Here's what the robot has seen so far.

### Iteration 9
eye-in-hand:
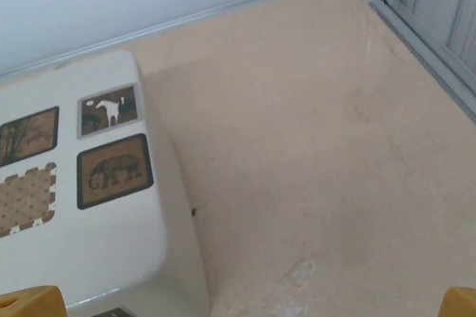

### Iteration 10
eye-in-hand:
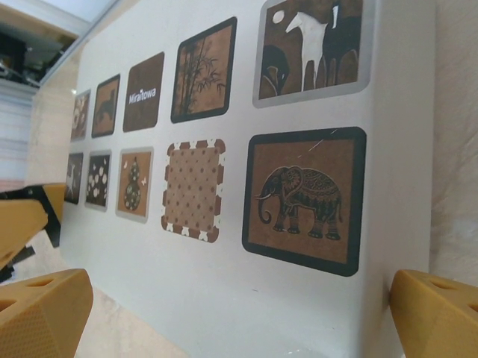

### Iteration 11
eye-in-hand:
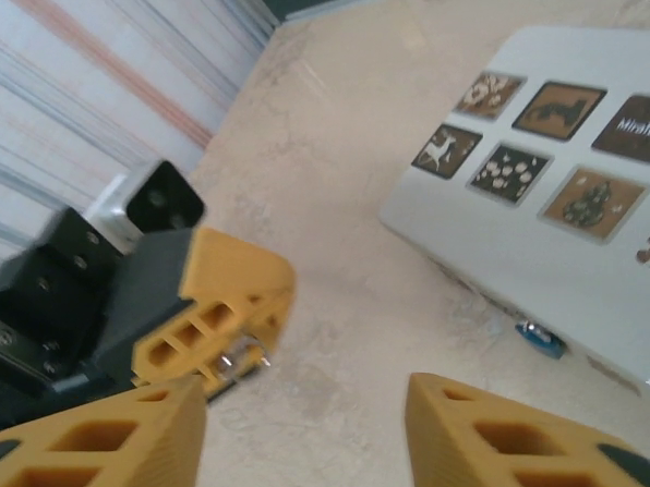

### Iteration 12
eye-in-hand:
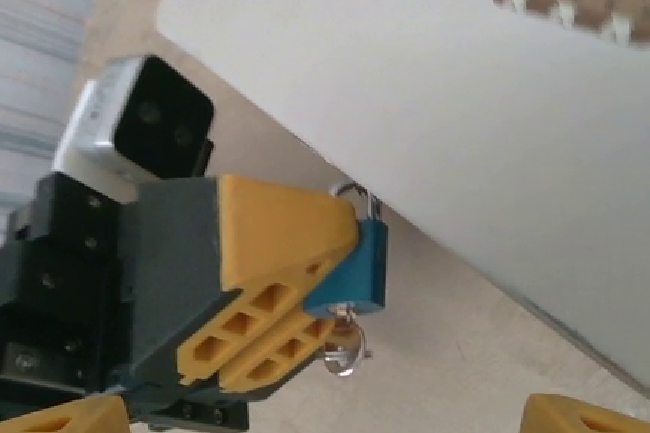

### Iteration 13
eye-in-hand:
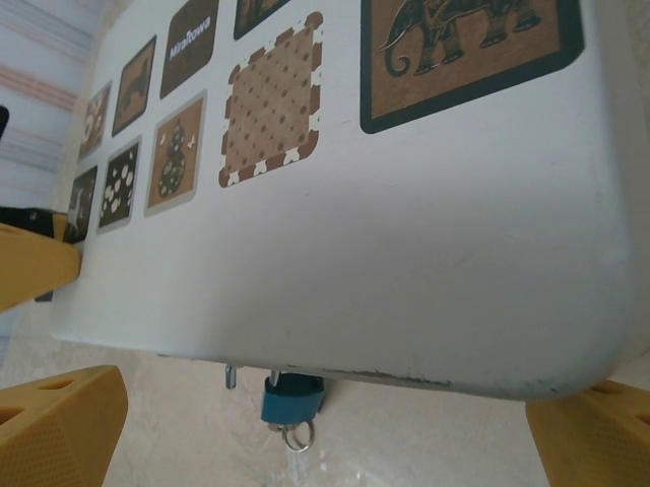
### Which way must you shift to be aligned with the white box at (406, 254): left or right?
right

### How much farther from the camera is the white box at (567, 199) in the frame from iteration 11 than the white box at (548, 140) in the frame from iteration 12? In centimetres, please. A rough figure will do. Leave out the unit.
13

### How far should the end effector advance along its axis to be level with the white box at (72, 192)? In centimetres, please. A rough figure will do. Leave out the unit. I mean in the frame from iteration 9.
9

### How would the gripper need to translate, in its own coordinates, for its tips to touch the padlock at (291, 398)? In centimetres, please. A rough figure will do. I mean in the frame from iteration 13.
left by 1, down by 6 and forward by 5

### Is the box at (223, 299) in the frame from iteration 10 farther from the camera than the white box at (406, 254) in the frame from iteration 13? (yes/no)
yes

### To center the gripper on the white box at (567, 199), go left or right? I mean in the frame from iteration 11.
right

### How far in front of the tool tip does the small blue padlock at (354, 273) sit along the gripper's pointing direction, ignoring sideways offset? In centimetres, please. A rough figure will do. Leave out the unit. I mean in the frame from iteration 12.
7

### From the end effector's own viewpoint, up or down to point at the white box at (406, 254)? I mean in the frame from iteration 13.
up

